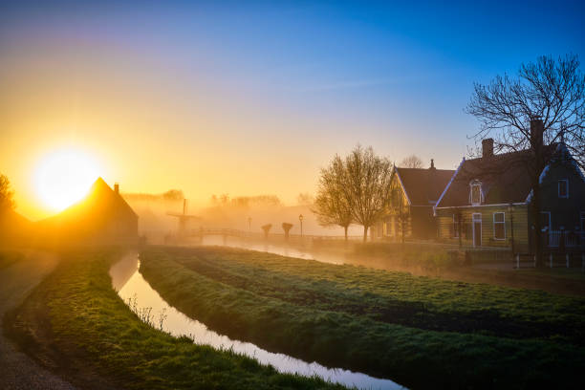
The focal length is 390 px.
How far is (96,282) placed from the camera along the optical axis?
19172 millimetres

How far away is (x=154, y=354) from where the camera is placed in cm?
971

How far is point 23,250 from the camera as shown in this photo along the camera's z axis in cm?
3769

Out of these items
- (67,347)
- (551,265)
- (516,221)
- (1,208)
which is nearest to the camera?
(67,347)

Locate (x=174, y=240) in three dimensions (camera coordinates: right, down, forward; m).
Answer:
(-19.71, 7.58, 65.94)

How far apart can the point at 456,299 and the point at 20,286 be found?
60.9 feet

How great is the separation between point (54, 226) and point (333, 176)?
3927cm

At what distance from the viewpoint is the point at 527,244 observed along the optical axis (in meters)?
27.0

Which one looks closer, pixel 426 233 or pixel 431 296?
pixel 431 296

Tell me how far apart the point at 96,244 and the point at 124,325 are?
149 feet

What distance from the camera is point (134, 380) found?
7.98 meters

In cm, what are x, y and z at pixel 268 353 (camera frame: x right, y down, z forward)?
(-73, 471, 1175)

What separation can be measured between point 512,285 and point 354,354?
11.0 metres

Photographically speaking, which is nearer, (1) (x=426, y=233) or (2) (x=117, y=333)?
(2) (x=117, y=333)

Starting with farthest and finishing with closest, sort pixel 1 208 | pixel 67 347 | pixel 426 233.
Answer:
pixel 1 208, pixel 426 233, pixel 67 347

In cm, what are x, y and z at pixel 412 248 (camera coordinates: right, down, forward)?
(820, 362, 2698)

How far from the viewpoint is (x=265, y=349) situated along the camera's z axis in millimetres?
12102

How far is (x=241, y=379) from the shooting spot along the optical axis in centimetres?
830

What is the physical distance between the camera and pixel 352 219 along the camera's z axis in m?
38.2

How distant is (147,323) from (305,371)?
633 centimetres

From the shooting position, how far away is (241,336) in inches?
527

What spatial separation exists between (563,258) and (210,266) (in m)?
21.0

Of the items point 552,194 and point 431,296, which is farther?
point 552,194
